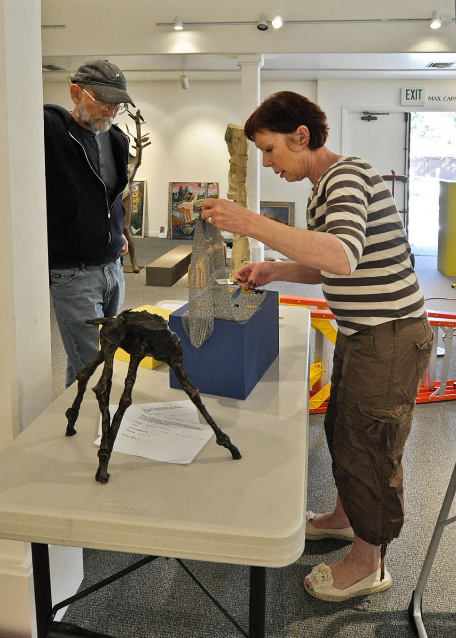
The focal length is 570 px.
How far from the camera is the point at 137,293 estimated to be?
669 centimetres

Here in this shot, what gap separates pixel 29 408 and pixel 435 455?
2.21 m

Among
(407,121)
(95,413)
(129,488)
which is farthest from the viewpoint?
(407,121)

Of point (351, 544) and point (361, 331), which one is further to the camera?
point (351, 544)

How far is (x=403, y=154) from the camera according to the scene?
10.1 meters

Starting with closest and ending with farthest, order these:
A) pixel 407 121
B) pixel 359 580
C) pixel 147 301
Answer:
pixel 359 580 → pixel 147 301 → pixel 407 121

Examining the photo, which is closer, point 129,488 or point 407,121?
point 129,488

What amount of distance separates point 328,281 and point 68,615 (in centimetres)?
136

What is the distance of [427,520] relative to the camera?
2.44 m

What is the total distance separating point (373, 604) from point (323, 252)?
52.6 inches

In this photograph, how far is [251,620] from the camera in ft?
3.95

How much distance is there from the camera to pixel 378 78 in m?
9.84

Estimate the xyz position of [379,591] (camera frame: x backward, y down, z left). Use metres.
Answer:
(-1.99, 0.95, -0.53)

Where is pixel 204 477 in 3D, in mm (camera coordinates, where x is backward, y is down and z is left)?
(-1155, 320, 48)

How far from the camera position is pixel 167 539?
3.30 feet

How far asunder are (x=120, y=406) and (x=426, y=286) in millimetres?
6553

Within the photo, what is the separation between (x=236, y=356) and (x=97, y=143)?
50.0 inches

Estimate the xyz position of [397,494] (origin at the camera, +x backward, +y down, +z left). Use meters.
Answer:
(-1.69, 0.52, -0.50)

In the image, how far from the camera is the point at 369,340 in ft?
5.18

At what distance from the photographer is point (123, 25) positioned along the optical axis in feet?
23.3

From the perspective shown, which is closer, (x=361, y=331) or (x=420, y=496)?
(x=361, y=331)

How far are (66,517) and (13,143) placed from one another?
3.12 feet

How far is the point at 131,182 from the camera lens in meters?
7.59
